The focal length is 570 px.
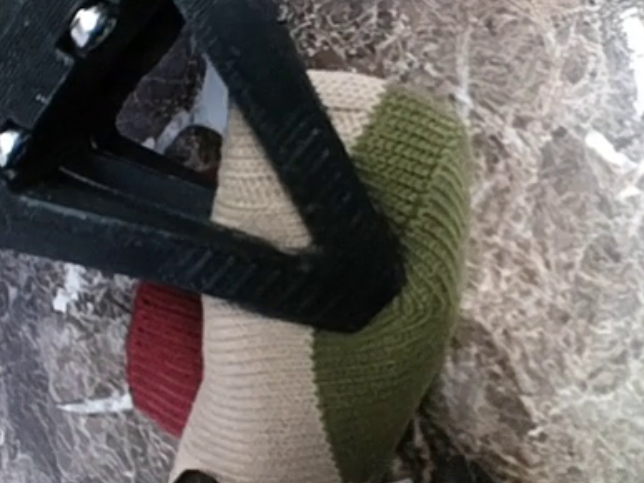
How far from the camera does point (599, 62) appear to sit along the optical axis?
0.344ft

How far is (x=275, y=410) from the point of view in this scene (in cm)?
9.3

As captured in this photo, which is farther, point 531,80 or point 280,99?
point 531,80

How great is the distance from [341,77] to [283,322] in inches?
1.64

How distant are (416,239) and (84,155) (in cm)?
5.9

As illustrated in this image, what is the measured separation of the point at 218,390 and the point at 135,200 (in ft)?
0.117

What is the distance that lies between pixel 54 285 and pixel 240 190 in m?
0.101

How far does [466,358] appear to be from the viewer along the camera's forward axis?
0.364ft

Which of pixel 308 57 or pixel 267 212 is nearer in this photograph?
pixel 267 212

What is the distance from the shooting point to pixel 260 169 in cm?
8.6

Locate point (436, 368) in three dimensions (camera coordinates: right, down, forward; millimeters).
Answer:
(22, 25, 109)

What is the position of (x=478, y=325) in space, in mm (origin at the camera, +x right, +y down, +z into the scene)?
(31, 17, 111)

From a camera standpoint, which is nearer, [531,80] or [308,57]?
[531,80]

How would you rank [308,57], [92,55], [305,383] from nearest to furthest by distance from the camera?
1. [92,55]
2. [305,383]
3. [308,57]

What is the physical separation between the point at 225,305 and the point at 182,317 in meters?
0.036

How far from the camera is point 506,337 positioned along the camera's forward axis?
0.108 metres

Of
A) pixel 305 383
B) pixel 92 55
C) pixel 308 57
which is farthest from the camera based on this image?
pixel 308 57

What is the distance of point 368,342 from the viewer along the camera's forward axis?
0.319 ft

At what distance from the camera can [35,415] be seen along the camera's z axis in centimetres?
15.8

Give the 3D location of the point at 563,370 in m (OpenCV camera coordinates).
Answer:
(0.047, 0.026, 0.103)

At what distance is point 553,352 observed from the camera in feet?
0.342

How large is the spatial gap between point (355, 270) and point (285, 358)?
0.063 feet

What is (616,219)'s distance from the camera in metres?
0.102
